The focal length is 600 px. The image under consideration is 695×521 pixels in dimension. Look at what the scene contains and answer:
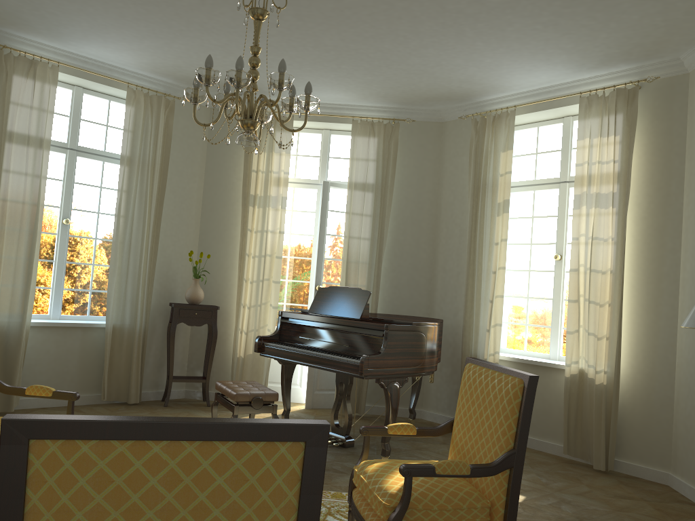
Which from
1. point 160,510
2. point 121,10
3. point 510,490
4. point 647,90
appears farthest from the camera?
point 647,90

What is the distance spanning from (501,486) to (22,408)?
16.8ft

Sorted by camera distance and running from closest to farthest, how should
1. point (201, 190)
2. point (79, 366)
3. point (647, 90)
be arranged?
point (647, 90)
point (79, 366)
point (201, 190)

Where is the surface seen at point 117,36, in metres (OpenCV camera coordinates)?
(-2.14, -2.09, 5.62)

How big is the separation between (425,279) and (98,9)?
4.30m

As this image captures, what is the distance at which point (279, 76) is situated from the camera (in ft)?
9.90

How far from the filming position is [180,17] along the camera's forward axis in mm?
5099

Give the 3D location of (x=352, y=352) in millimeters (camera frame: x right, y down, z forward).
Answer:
(43, 776, 5082)

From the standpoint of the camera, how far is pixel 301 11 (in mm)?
4817

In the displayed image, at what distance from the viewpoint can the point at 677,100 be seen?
5216 mm

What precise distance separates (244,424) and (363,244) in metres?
5.70

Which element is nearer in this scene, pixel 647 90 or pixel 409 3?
pixel 409 3

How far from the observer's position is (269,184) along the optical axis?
277 inches

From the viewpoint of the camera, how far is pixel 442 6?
4.56 meters

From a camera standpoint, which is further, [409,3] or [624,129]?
[624,129]

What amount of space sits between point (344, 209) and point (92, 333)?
10.3 feet

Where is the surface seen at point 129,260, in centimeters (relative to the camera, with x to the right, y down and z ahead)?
(-234, 0, 647)

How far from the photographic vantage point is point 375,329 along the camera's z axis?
4927 mm

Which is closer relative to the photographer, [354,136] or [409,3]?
[409,3]

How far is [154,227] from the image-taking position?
22.0 feet

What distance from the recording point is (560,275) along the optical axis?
6.17 meters

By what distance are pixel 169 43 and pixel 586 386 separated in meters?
5.01

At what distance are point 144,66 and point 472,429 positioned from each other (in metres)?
5.25
